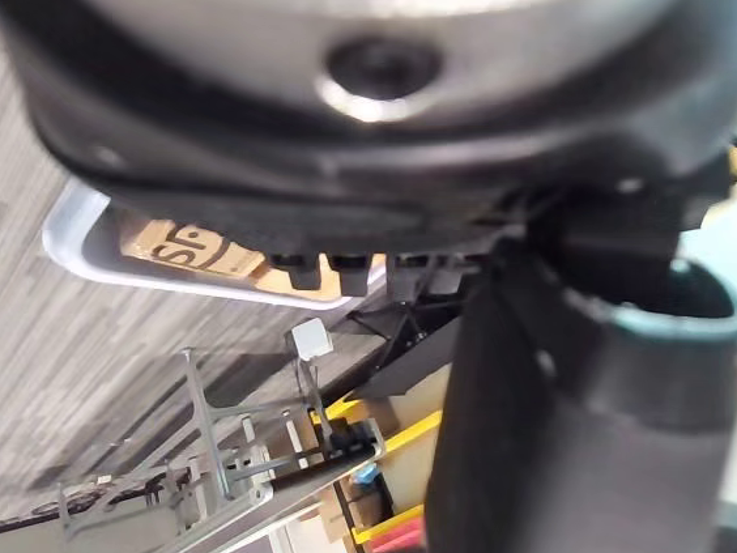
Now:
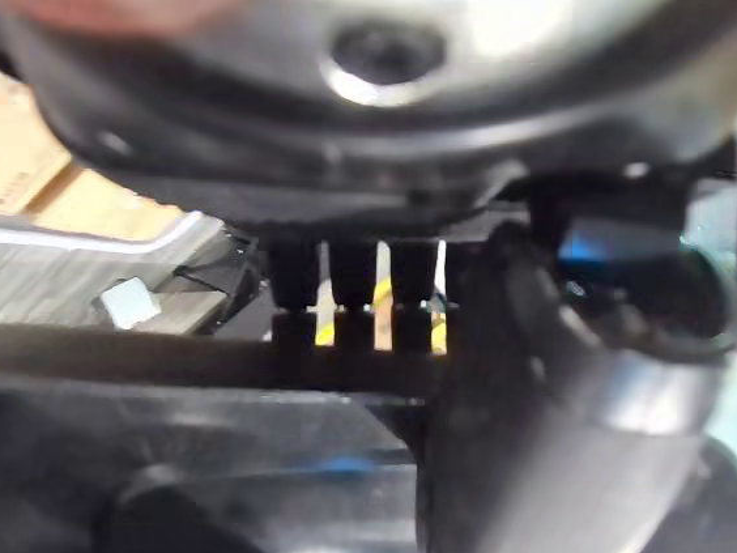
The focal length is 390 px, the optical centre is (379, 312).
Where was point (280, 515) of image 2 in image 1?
out of view
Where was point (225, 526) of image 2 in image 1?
out of view
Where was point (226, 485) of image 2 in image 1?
out of view
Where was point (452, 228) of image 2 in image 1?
on the gripper
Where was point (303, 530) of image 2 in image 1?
out of view
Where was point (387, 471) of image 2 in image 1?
out of view
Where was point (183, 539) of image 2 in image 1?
out of view
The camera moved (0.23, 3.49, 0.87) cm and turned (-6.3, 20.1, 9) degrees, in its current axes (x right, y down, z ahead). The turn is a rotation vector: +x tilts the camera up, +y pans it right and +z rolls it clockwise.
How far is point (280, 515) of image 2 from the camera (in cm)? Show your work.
In image 1: out of view, so can't triangulate
Depth by eye ≈ 8.0 cm
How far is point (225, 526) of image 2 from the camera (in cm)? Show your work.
In image 1: out of view, so can't triangulate
Depth by eye ≈ 8.0 cm
